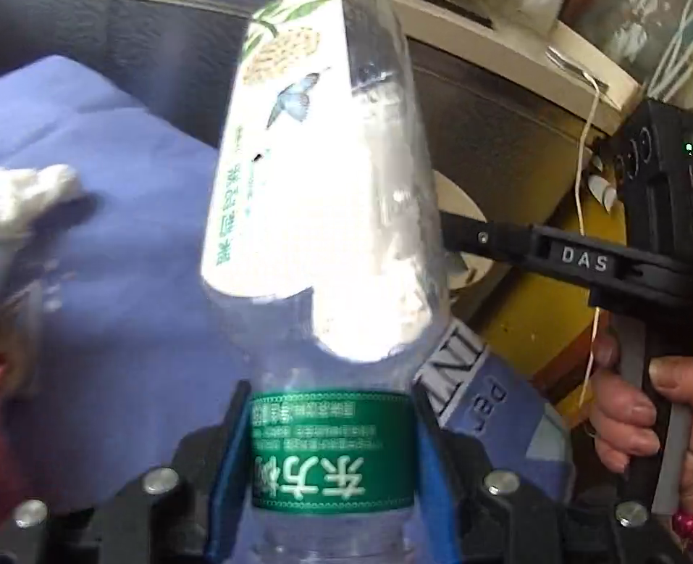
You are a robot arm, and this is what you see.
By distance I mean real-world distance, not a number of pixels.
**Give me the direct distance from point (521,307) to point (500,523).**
702 mm

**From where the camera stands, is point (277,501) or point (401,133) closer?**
point (277,501)

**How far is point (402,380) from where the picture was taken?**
100 mm

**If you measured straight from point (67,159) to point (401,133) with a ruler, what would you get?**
277 mm

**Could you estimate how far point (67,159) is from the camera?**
274 mm

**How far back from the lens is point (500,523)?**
71 mm

